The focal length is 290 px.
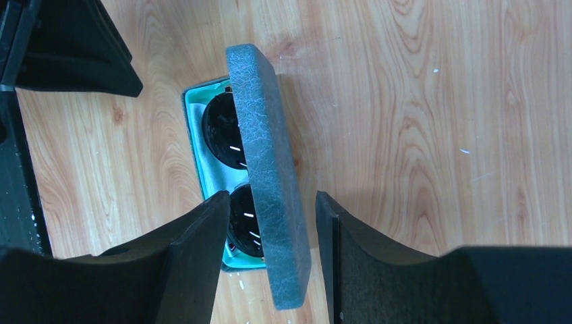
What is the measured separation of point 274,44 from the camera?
0.24m

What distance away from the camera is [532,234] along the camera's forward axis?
213mm

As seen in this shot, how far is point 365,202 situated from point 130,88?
0.657 feet

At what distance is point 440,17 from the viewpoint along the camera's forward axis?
0.21 meters

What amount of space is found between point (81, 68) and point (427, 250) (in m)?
0.28

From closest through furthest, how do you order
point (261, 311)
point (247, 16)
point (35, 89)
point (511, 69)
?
point (35, 89) → point (511, 69) → point (247, 16) → point (261, 311)

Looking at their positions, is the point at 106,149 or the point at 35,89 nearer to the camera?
the point at 35,89

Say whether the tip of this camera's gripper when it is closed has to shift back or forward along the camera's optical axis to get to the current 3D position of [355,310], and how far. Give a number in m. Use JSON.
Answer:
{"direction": "back", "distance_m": 0.081}

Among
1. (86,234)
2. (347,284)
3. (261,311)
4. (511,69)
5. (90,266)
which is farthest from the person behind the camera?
(86,234)

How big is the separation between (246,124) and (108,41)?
10.5cm

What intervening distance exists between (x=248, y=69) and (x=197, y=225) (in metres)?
0.10

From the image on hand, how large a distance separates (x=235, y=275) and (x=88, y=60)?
205 millimetres

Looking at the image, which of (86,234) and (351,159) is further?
(86,234)

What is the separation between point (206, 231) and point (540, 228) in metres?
0.24

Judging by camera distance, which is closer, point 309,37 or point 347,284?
point 347,284

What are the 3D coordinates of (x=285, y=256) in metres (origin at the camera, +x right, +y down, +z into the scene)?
(0.001, 0.055, 0.167)

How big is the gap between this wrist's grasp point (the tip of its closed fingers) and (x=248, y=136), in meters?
0.04

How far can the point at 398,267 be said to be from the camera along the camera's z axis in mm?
43

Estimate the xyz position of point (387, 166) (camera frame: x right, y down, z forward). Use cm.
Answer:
(8.3, 0.5, 23.0)

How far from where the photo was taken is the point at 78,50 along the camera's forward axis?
174 mm

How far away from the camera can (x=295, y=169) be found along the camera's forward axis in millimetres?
245

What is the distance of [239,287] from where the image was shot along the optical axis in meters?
0.27

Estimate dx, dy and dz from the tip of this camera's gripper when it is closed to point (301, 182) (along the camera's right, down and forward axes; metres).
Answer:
(0.021, -0.001, 0.097)

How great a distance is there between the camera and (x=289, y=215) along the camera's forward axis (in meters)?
0.17

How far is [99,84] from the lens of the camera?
0.20 m

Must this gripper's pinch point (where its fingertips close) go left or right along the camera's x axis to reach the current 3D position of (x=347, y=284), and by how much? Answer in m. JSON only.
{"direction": "right", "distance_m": 0.023}

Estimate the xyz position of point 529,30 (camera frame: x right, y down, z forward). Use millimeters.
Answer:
(172, -91, 201)
